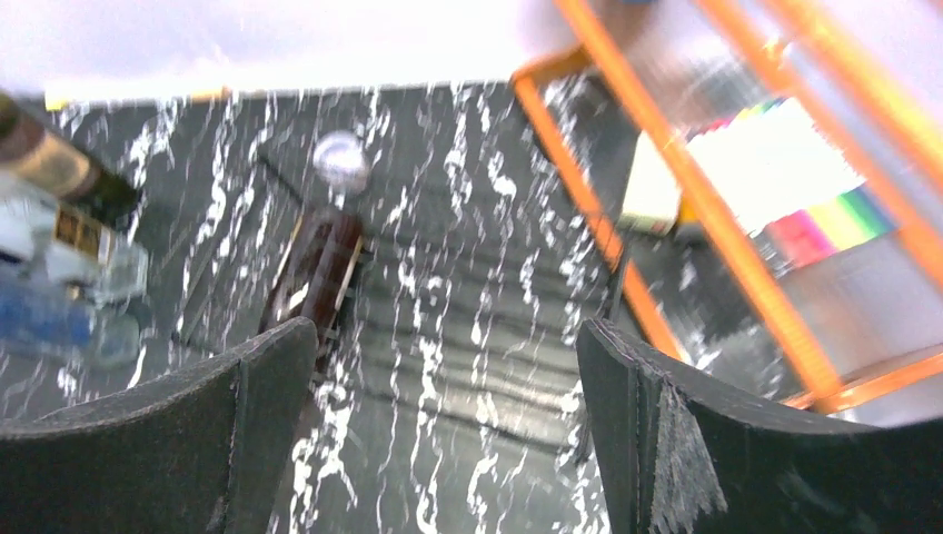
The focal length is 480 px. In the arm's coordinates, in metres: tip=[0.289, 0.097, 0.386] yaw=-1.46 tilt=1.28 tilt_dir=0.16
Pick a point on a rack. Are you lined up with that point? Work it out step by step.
Rack: at (840, 392)
Going straight down, the gripper lands at: (517, 433)
Offset right in the picture ≈ 0.226 m
Offset up in the picture ≈ 0.007 m
Picture right, in the arm's axes = (cos(yaw), sin(yaw)) = (cos(-1.46), sin(-1.46)) = (0.111, -0.994)
Picture up, in the arm's axes = (-sin(yaw), cos(yaw)) = (0.994, 0.111)
Move = offset right * picture right + offset up * picture up = 0.226 * (0.111, -0.994) + 0.007 * (0.994, 0.111) = (0.032, -0.224) m
Target = tip + move = (0.289, 0.097) + (0.032, -0.224) = (0.321, -0.127) m
Distance to move = sqrt(0.032^2 + (-0.224)^2) = 0.226 m
Lined up (within 0.02 m)? 0.226 >= 0.02, so no
